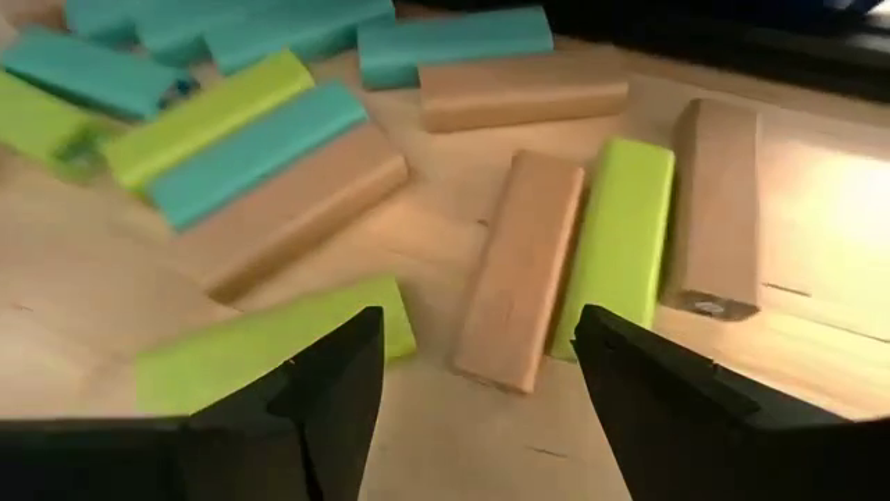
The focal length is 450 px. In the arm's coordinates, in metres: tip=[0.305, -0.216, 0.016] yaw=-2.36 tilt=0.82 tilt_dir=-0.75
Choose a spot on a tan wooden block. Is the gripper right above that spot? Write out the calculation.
Tan wooden block: at (508, 322)
Spot straight below the gripper: (485, 341)
Error right in the image ≈ 0.006 m
Error up in the image ≈ 0.005 m
Image right, in the arm's axes = (cos(yaw), sin(yaw)) = (cos(-2.36), sin(-2.36)) = (-0.710, -0.704)
Image up, in the arm's axes = (-sin(yaw), cos(yaw)) = (0.704, -0.710)
Move = error right * image right + error up * image up = 0.006 * (-0.710, -0.704) + 0.005 * (0.704, -0.710) = (-0.001, -0.008) m
New position = tip + move = (0.305, -0.216) + (-0.001, -0.008) = (0.304, -0.224) m
Distance to move = sqrt((-0.001)^2 + (-0.008)^2) = 0.008 m
Lined up (within 0.02 m)? 0.008 < 0.02, so yes
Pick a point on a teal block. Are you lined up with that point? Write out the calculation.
Teal block: at (245, 159)
Spot straight below the gripper: (485, 341)
Error right in the image ≈ -0.077 m
Error up in the image ≈ 0.062 m
Image right, in the arm's axes = (cos(yaw), sin(yaw)) = (cos(-2.36), sin(-2.36)) = (-0.710, -0.704)
Image up, in the arm's axes = (-sin(yaw), cos(yaw)) = (0.704, -0.710)
Move = error right * image right + error up * image up = -0.077 * (-0.710, -0.704) + 0.062 * (0.704, -0.710) = (0.098, 0.010) m
New position = tip + move = (0.305, -0.216) + (0.098, 0.010) = (0.403, -0.206) m
Distance to move = sqrt(0.098^2 + 0.010^2) = 0.099 m
Lined up (within 0.02 m)? 0.099 >= 0.02, so no
